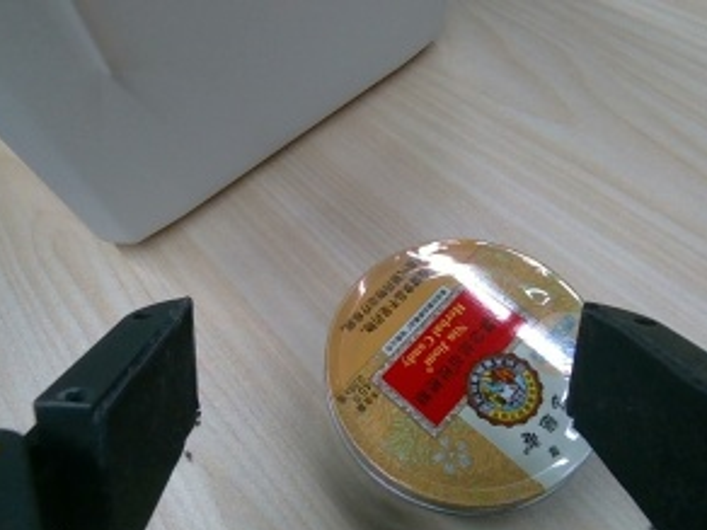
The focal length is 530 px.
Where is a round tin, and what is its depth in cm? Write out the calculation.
Location: (453, 332)
Edges: (447, 243), (465, 511)
Size in pixels = √((465 − 447)² + (511 − 243)²) = 269 px
Real size ≈ 6.9 cm
Depth = focal length × real size ÷ size in pixels = 530 × 6.9 ÷ 269 = 13.6 cm
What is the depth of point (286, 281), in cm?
17.4
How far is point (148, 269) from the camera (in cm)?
18.1
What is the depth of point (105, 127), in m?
0.14
